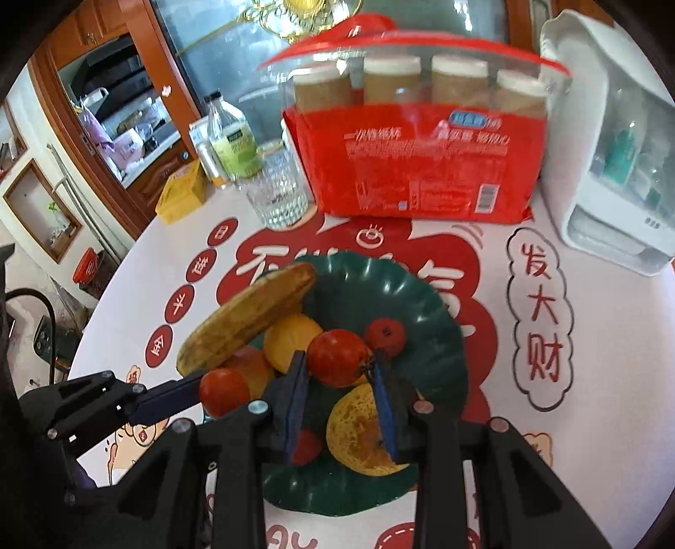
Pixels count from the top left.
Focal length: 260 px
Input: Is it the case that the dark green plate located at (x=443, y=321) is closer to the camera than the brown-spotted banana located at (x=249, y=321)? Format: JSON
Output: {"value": false}
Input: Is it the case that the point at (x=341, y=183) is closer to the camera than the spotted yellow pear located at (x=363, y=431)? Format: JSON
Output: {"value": false}
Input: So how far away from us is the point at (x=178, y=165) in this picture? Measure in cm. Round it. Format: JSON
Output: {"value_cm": 115}
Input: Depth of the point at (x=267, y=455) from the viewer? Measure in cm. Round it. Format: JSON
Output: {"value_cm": 7}
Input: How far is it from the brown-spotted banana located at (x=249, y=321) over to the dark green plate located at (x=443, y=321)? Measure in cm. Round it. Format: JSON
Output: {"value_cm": 15}
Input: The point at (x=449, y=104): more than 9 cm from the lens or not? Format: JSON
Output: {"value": true}
